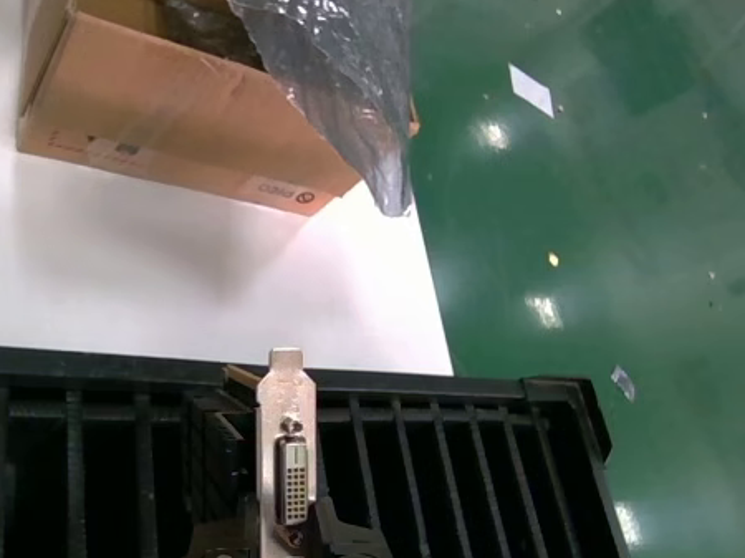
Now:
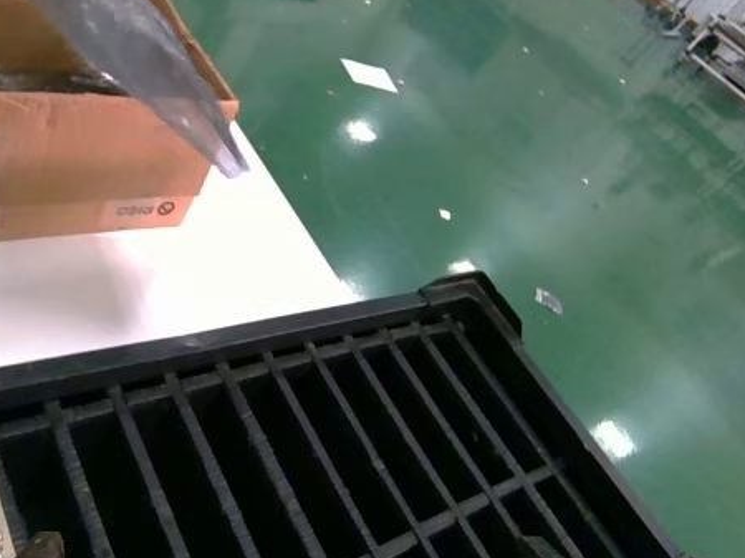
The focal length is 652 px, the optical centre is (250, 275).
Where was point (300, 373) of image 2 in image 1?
[376, 427]
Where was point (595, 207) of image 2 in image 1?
[707, 304]
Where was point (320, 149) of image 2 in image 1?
[454, 153]
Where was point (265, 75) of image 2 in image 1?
[426, 55]
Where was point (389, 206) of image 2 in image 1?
[500, 230]
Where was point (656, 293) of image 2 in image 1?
[735, 414]
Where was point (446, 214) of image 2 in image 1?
[554, 260]
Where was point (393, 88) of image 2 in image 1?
[550, 112]
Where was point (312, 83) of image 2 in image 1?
[469, 78]
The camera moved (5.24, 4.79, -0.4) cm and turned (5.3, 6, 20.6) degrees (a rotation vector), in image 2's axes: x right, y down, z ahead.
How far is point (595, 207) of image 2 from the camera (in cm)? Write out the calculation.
In image 1: (707, 304)
Lens distortion: too large to triangulate
Depth by eye: about 297.0 cm
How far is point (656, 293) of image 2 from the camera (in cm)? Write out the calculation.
In image 1: (735, 414)
Lens distortion: too large to triangulate
Depth by eye: about 265.9 cm
